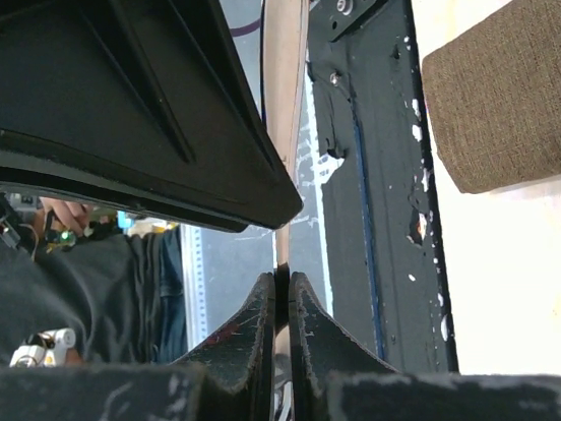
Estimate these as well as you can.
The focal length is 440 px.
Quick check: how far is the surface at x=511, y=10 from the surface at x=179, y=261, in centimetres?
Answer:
Somewhere around 91.9 centimetres.
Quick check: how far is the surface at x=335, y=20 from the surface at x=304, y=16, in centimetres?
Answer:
Somewhere around 24.6 centimetres.
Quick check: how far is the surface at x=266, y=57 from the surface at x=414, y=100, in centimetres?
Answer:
Somewhere around 19.0 centimetres.
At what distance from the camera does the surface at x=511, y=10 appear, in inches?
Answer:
It's 7.7 inches away.
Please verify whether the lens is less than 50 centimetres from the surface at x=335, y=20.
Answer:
Yes
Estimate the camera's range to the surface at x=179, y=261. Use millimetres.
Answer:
Its depth is about 1024 millimetres.
